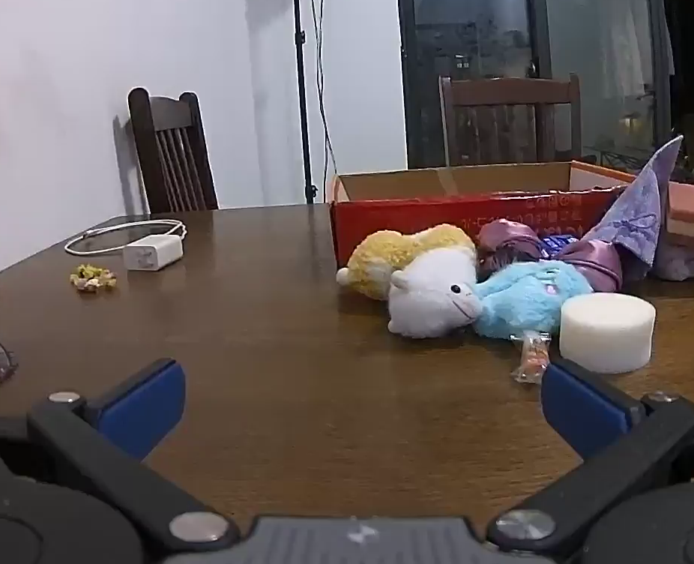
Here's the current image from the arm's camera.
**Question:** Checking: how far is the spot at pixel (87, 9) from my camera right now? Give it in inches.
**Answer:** The depth is 32.8 inches.

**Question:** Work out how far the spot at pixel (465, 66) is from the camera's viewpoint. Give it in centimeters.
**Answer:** 216.0 centimeters from the camera.

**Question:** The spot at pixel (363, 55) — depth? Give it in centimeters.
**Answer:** The depth is 203.4 centimeters.

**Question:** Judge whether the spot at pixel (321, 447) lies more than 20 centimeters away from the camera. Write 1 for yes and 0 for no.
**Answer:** 1

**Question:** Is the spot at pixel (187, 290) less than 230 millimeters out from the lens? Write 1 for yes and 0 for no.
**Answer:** 0

